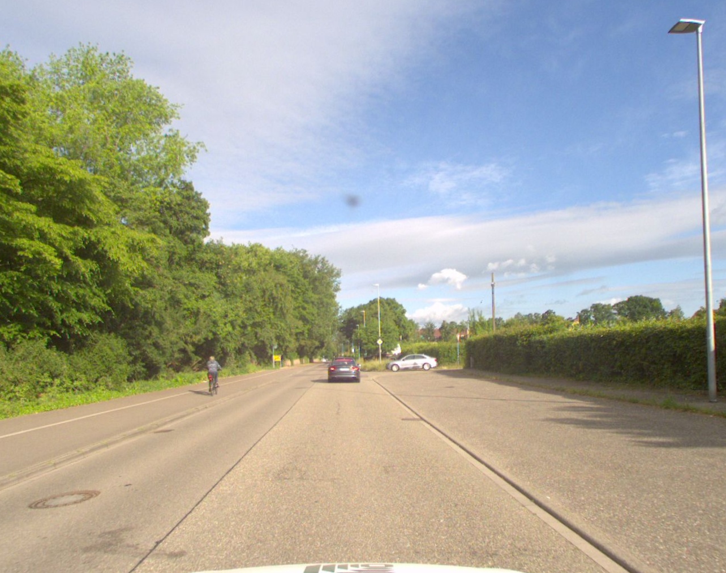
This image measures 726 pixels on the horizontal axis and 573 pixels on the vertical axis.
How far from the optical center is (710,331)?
13.8m

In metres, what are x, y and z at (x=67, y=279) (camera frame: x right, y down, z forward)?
(-10.66, -0.22, 19.46)

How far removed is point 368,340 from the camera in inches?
2822

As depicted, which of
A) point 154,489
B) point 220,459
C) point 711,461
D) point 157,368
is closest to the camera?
point 154,489

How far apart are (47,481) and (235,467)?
280 cm

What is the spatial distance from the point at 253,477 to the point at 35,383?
12.9 m

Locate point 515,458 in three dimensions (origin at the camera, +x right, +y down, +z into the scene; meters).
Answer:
(2.23, 2.52, 7.95)

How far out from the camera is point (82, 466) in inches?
338

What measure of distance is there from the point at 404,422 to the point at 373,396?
838 cm

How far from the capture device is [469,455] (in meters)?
8.61

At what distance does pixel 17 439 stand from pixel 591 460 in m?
11.0

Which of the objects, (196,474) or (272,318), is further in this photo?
(272,318)

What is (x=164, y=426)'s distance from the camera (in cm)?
1385

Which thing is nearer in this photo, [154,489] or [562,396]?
[154,489]

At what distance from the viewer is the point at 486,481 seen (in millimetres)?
6657

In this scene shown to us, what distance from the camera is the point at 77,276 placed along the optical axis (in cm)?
2071

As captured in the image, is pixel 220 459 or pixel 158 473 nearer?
pixel 158 473

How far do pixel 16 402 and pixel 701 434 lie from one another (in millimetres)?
17631

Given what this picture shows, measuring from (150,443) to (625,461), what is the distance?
28.8ft

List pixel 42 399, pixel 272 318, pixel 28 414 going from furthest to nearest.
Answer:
pixel 272 318
pixel 42 399
pixel 28 414

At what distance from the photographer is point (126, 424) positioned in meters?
13.5

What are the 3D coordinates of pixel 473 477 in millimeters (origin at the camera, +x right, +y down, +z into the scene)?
(1419, 2443, 6915)

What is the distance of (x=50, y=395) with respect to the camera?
19.2 m
